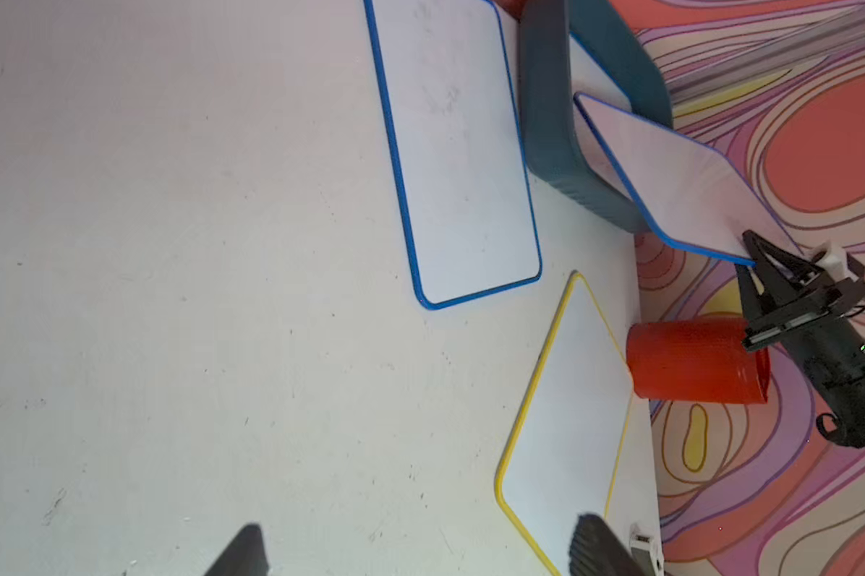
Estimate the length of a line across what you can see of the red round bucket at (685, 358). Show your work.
Physical span ~ 10.5 cm
Edge pixels: (696, 401), (699, 318)
Span in the image = sqrt((699 - 696)**2 + (401 - 318)**2) = 83 px
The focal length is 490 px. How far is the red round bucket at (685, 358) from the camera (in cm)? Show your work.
Distance from the camera = focal length * physical span / span in the image = 490 * 10.5 / 83 = 62.0 cm
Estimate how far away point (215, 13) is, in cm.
30.9
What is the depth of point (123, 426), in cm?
24.5
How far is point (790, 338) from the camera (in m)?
0.483
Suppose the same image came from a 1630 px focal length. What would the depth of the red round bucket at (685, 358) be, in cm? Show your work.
Distance from the camera = focal length * physical span / span in the image = 1630 * 10.5 / 83 = 206.2 cm
